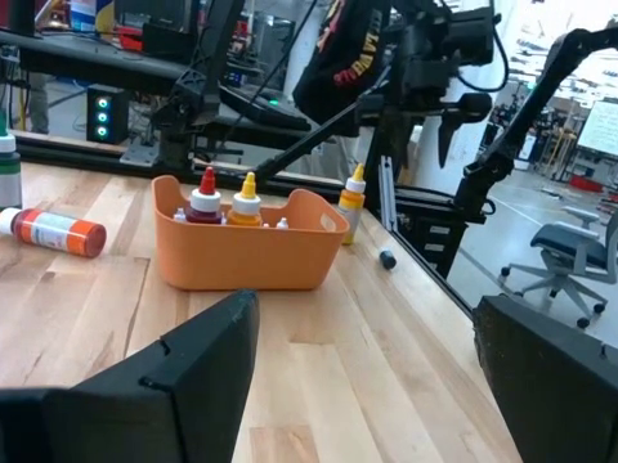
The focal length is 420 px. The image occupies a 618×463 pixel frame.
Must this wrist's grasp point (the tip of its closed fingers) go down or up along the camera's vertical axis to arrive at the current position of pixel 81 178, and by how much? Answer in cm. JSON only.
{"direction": "up", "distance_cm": 10.0}

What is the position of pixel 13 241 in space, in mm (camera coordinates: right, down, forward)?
(-318, 11, 465)

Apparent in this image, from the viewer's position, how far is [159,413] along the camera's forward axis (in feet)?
0.18

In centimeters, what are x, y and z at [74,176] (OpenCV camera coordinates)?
(-35.0, -8.2, 64.1)

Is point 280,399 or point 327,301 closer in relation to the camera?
point 280,399

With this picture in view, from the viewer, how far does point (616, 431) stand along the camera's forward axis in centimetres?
5.8

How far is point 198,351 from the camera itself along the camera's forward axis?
70 millimetres

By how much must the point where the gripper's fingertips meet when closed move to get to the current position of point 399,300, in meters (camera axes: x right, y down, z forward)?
(0.095, 0.064, 0.395)

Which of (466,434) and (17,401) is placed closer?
(17,401)

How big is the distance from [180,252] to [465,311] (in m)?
0.34

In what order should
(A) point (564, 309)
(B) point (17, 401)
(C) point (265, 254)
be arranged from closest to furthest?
(B) point (17, 401)
(C) point (265, 254)
(A) point (564, 309)

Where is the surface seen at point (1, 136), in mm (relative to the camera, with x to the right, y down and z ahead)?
(-329, -102, 465)

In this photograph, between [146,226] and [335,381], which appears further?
[146,226]

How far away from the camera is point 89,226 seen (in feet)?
1.47

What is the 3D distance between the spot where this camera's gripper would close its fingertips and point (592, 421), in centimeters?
5.5

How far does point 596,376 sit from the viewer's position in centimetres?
6.2

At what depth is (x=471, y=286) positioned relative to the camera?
2.11 meters

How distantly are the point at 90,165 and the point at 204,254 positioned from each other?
1.296ft

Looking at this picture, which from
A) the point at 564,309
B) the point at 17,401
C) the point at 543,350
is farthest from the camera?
the point at 564,309

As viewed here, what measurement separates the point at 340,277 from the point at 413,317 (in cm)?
10.3

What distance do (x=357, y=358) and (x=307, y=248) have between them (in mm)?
126

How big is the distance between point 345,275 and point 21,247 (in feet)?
1.19

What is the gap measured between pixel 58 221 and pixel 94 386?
453 mm

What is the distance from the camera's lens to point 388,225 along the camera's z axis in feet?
2.33

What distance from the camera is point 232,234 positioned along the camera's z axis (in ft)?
1.36

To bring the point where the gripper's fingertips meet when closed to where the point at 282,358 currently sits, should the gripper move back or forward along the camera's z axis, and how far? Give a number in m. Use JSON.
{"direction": "forward", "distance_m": 0.265}

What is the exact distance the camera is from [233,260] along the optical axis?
43.1 cm
